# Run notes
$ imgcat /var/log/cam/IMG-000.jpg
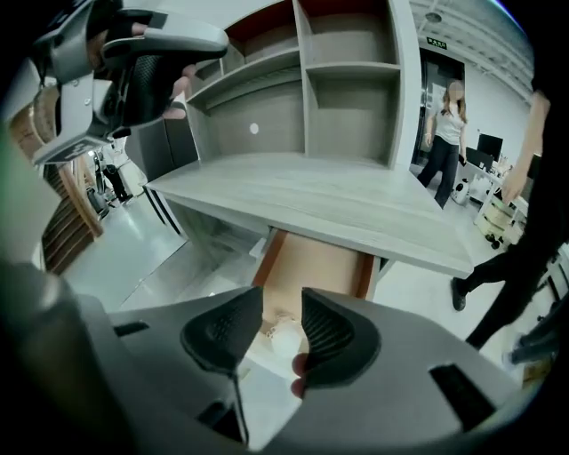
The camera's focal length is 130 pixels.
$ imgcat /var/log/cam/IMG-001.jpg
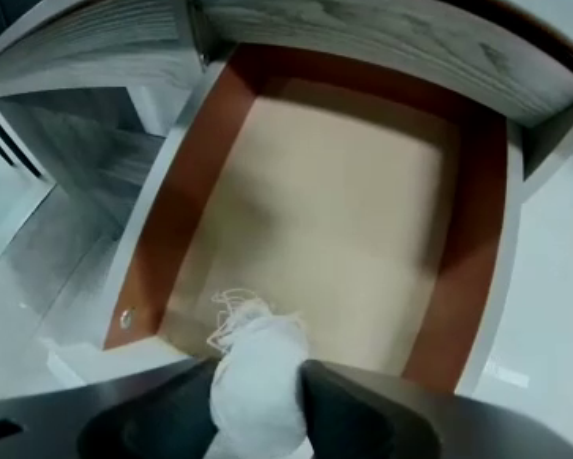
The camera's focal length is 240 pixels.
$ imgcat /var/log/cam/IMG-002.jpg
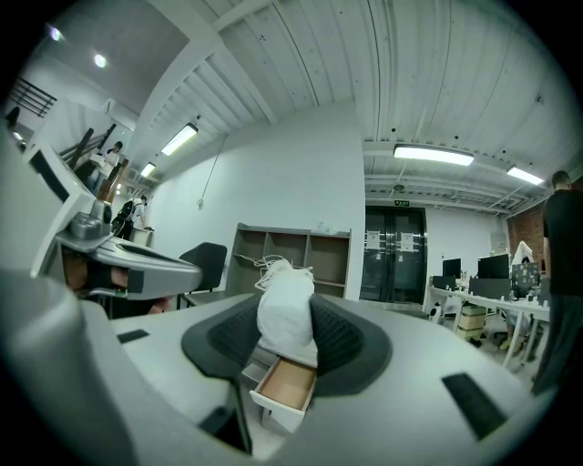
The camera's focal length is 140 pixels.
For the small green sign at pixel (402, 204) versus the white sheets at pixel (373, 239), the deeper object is the white sheets.
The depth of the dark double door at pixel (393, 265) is 278 cm.
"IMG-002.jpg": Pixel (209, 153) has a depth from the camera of 205 cm.
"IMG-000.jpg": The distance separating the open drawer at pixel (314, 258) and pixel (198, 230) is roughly 76 cm.
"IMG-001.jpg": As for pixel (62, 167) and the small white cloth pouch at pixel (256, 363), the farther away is pixel (62, 167).
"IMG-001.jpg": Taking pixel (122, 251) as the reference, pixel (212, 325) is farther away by 4 cm.
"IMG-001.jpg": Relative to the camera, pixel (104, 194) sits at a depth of 69 cm.
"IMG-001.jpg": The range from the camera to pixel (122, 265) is 11 cm.
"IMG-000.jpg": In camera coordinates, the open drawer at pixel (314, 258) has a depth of 27 cm.
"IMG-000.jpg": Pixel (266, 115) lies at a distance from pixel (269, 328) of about 72 cm.
